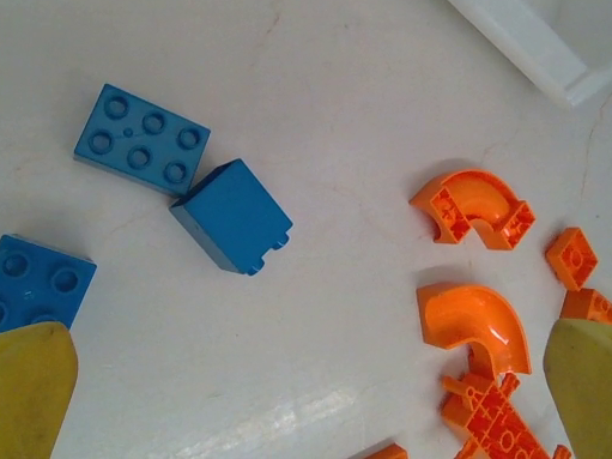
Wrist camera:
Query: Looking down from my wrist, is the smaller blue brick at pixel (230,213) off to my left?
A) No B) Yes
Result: B) Yes
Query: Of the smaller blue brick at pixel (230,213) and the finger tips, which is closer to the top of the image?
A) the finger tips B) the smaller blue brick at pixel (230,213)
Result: B) the smaller blue brick at pixel (230,213)
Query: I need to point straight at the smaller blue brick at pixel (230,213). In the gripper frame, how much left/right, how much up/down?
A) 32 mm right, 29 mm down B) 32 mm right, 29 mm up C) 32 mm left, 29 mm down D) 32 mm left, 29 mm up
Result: C) 32 mm left, 29 mm down
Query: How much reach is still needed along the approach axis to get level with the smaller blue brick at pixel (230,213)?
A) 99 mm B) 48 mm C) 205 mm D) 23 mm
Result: A) 99 mm
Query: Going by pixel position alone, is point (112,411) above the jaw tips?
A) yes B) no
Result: B) no
